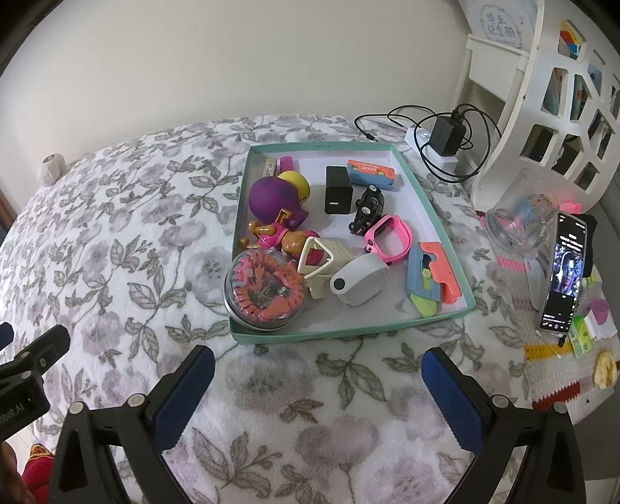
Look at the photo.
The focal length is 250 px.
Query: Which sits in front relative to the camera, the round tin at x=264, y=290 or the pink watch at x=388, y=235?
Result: The round tin.
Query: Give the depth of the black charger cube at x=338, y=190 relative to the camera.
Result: 27.3 centimetres.
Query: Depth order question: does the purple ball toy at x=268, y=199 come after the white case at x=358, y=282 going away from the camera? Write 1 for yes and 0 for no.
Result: 1
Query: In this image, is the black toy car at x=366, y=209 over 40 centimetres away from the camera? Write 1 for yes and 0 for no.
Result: 0
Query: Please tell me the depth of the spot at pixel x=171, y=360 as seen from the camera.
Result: 19.4 centimetres.
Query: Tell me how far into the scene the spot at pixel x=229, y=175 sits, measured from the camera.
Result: 35.6 centimetres.
